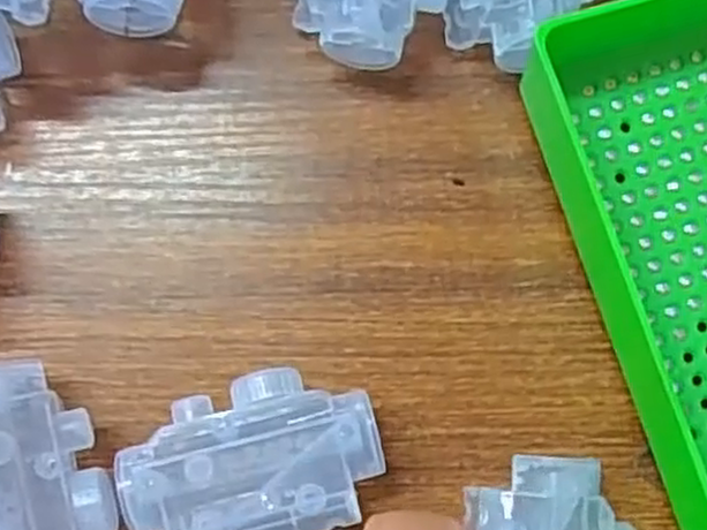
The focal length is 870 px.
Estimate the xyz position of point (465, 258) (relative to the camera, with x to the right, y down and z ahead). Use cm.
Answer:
(3.4, -0.1, 26.4)

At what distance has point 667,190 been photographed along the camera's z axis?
25.6 centimetres

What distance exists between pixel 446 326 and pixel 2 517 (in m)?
0.133

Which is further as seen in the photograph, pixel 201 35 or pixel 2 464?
pixel 201 35

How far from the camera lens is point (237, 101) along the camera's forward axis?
0.900 ft

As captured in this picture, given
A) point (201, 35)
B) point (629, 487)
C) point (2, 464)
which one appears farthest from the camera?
point (201, 35)

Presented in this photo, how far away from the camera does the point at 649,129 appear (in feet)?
0.853

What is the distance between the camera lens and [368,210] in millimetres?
267

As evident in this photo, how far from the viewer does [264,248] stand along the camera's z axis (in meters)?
0.265

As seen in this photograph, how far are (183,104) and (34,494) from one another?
0.124 metres

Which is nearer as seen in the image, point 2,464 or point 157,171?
point 2,464

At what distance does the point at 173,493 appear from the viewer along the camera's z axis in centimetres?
22.4

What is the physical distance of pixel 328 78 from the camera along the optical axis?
275 mm

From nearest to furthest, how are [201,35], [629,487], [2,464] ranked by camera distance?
[2,464], [629,487], [201,35]

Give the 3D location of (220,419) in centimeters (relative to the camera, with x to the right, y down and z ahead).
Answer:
(-3.6, 4.3, 23.4)

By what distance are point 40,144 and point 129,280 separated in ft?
0.166

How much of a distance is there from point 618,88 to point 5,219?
18.8 cm

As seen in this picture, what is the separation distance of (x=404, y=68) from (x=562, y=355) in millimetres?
101

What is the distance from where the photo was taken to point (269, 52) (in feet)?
0.910

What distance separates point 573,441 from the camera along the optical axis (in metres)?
0.254

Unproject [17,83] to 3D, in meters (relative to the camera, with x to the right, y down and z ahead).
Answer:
(-0.102, -0.054, 0.272)

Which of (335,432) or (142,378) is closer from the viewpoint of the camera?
(335,432)

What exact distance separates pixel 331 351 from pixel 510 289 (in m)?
0.058
